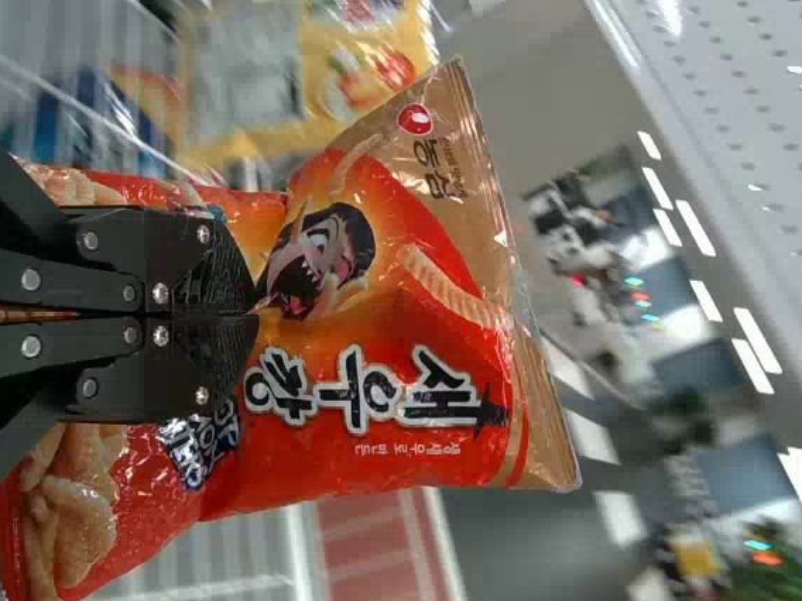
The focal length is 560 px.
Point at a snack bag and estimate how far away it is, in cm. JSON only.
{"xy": [283, 71], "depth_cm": 47.0}
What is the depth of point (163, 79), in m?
0.511
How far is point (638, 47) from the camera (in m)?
0.391
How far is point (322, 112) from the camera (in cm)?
46.5
